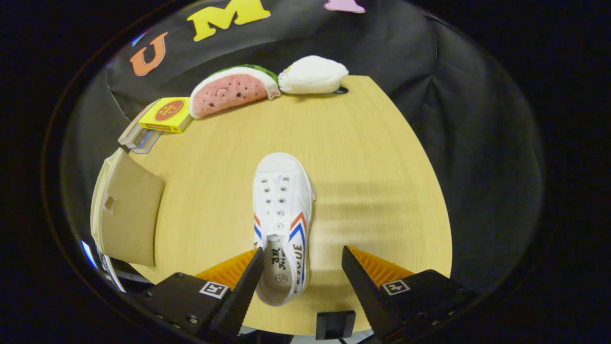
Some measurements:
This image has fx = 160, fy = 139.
Of the pair the white plush @ x=313, y=75 and the wooden table @ x=372, y=159, the one farther out is the white plush.
The camera's distance to the watermelon-slice plush @ x=230, y=89 comes out to 14.9 inches.
As far as I can tell, point x=236, y=108 is 18.0 inches from the camera.
The straight-line distance between the wooden table @ x=372, y=159 and the watermelon-slice plush @ x=230, y=89 is 17.2 inches.
The estimated depth of point x=414, y=246 from the camera is 7.2 inches.
From the lens, point x=260, y=81 is about 15.2 inches away.
